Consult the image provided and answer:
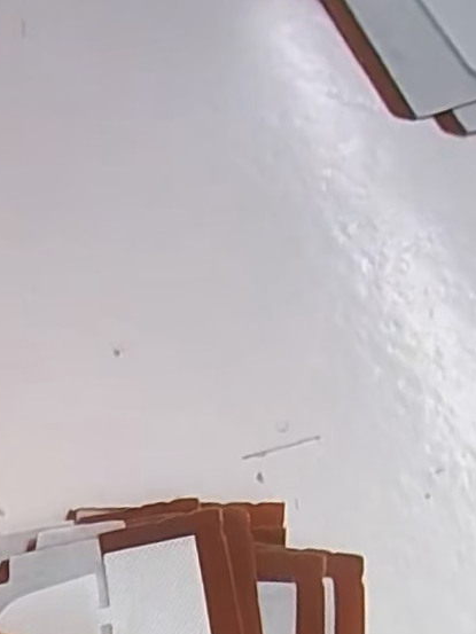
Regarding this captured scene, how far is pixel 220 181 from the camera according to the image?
1.277 ft

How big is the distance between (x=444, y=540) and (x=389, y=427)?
4.7 centimetres

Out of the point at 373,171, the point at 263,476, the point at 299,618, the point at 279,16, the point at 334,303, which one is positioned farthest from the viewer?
the point at 279,16

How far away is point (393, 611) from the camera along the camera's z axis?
24.0cm

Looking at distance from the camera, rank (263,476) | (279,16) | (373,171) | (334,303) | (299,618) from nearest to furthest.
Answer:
(299,618) → (263,476) → (334,303) → (373,171) → (279,16)

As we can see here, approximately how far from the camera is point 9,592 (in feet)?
0.800

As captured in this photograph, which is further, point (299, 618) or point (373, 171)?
point (373, 171)

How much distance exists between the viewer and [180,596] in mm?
238

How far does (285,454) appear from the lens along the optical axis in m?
0.277

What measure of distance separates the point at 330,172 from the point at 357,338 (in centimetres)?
9.7

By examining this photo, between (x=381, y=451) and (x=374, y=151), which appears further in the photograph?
(x=374, y=151)

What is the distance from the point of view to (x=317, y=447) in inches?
10.95

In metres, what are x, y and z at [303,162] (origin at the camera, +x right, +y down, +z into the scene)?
(0.031, -0.073, 0.368)

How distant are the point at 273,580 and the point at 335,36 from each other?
0.963 ft

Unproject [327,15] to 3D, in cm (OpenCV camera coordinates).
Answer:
(4.9, -16.2, 42.4)

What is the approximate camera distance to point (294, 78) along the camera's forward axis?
0.402 metres

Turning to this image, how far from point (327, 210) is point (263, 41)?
13.7 centimetres

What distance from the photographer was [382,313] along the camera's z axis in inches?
12.21

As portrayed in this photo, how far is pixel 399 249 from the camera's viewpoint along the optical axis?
32.9 cm

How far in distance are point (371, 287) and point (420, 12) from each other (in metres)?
0.178

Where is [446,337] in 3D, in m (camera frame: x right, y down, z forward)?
(0.083, 0.008, 0.301)

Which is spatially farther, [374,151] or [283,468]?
[374,151]

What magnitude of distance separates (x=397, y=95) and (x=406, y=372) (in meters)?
0.157
